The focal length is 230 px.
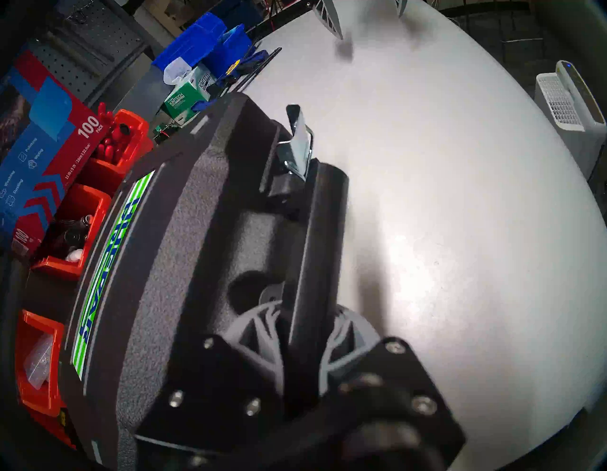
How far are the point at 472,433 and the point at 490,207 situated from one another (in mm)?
141

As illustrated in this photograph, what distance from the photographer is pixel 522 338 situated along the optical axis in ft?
0.342

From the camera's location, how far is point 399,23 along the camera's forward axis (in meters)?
0.292

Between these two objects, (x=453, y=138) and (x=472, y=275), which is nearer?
(x=472, y=275)

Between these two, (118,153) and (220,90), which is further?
(220,90)

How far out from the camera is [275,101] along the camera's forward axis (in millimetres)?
358

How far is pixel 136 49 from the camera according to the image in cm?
48.1

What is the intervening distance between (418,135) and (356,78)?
14.3 cm

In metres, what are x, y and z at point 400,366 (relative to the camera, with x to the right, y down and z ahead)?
(0.031, 0.041, 0.069)

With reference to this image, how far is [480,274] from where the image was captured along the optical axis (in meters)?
0.131

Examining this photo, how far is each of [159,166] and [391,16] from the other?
435mm

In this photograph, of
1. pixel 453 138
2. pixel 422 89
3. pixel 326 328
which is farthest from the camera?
pixel 422 89

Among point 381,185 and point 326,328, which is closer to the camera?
point 326,328

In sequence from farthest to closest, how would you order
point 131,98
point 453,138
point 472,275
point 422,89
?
point 131,98
point 422,89
point 453,138
point 472,275

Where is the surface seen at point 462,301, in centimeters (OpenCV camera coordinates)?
(9.7, 3.9, 13.1)

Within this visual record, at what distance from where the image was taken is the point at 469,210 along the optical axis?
0.490 feet

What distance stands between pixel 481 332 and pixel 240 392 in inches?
5.28

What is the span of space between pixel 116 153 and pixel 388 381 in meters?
0.376

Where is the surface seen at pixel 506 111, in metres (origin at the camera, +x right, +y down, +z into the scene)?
(0.173, -0.106, 0.159)

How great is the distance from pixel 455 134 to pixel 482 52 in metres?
0.138

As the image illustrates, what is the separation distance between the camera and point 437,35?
0.240 meters

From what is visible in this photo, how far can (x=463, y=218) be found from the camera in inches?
5.88

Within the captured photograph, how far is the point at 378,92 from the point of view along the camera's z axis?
0.245 m
